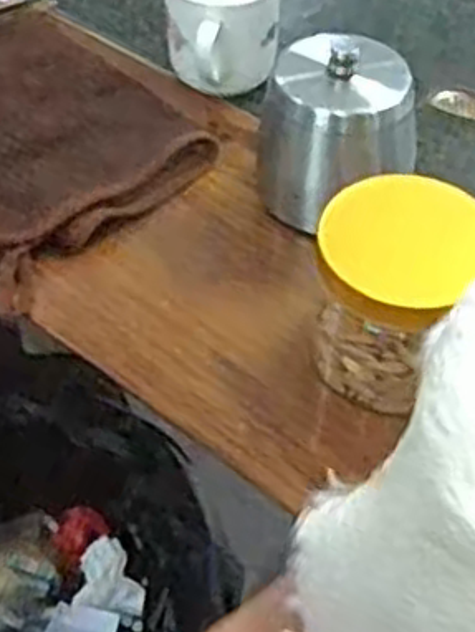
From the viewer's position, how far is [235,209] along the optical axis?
586 mm

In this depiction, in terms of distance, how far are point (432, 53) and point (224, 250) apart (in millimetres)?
240

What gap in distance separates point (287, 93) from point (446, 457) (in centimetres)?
38.8

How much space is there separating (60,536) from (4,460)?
8.9 centimetres

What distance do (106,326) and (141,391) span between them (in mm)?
42

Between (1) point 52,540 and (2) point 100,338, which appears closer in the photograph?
(2) point 100,338

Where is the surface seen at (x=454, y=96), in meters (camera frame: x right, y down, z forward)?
(0.145, -0.146, 0.665)

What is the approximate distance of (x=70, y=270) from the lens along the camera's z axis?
0.55 meters

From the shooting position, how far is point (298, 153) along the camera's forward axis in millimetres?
551

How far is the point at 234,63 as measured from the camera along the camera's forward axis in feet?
2.02

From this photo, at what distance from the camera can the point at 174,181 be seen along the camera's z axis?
23.17 inches

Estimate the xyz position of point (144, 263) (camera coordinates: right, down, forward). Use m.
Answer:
(-0.050, -0.029, 0.563)

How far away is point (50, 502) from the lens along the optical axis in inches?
39.78

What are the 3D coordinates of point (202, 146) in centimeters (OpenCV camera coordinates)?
(-2.1, -10.0, 59.7)

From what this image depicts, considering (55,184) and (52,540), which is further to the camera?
(52,540)

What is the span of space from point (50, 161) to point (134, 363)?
0.441ft

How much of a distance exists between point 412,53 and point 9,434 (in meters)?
0.51

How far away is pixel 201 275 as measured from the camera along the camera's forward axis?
566 millimetres

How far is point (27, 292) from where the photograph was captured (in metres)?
0.54

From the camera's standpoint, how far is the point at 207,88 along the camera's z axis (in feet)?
2.04
